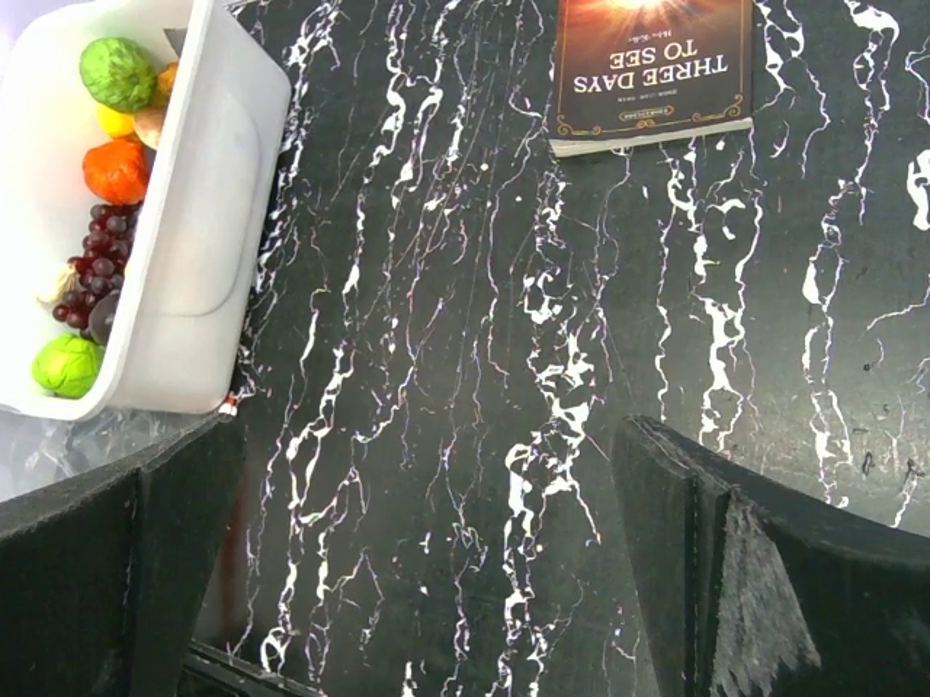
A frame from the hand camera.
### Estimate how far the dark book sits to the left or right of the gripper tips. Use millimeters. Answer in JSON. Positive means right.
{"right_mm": 160}

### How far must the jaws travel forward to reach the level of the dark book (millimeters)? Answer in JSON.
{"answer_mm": 396}

